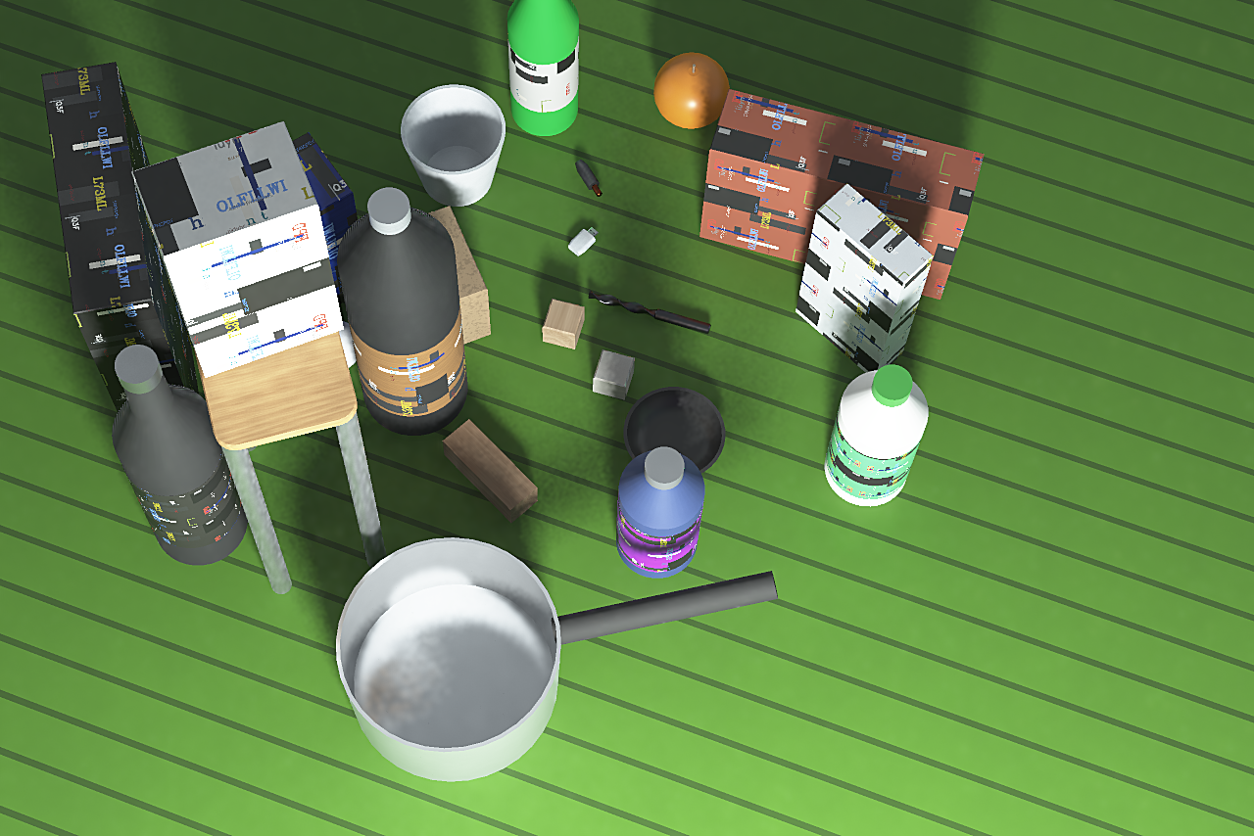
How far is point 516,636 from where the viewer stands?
5.867ft

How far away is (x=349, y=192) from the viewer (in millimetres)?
1767

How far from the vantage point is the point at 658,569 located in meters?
1.796

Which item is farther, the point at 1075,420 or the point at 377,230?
the point at 1075,420

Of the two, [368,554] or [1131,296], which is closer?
[368,554]

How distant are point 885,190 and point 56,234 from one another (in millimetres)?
713

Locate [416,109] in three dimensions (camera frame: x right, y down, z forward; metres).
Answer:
(-0.179, -0.264, 1.908)

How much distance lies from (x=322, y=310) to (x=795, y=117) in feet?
1.624

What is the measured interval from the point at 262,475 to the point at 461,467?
166mm

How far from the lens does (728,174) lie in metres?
1.837

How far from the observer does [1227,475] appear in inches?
73.44

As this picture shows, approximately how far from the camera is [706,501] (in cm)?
184.4

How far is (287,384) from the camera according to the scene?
1.529m

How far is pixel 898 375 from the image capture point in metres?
1.708

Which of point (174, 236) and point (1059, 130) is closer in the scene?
point (174, 236)

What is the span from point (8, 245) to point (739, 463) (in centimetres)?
65.7

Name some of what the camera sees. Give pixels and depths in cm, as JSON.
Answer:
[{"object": "box", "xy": [862, 280], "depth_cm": 177.9}]

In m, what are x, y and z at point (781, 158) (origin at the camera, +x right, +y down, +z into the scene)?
(0.125, -0.210, 1.808)
